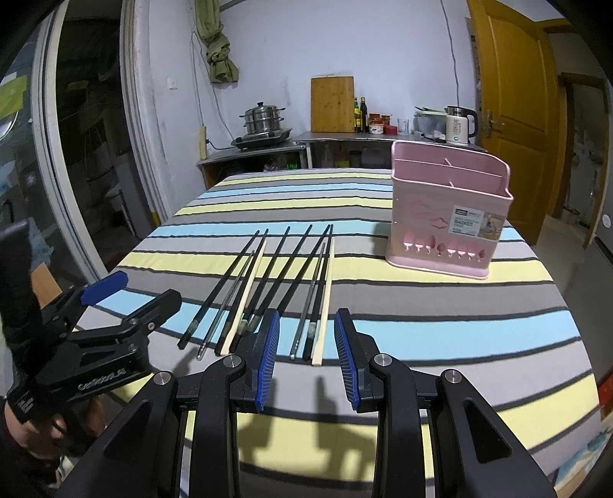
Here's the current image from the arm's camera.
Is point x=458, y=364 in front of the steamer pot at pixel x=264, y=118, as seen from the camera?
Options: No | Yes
Yes
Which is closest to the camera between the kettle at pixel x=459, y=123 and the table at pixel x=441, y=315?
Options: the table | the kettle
the table
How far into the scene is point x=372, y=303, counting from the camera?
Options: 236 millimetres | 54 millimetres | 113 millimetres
236 millimetres
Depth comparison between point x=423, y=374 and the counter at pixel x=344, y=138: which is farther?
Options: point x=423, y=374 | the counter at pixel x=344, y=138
the counter at pixel x=344, y=138
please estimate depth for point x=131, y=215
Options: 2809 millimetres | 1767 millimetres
1767 millimetres
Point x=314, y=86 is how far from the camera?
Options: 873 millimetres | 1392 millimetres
1392 millimetres
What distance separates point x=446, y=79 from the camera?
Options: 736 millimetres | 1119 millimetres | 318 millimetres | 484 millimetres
1119 millimetres
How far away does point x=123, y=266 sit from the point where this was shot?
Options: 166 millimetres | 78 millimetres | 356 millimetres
356 millimetres
